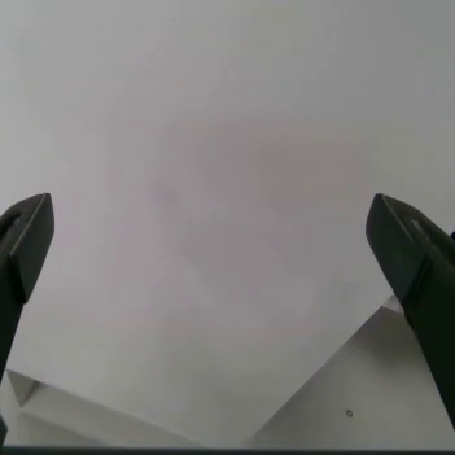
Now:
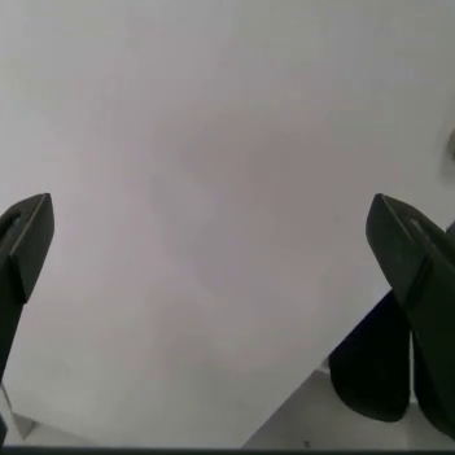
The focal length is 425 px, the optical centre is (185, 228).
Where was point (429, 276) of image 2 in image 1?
on the gripper
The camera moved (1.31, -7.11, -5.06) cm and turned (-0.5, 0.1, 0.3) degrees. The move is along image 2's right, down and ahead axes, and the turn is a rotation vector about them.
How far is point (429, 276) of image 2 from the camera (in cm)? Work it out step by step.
Same point in image 1: it moves with the camera, so can't triangulate
Depth: about 9.5 cm
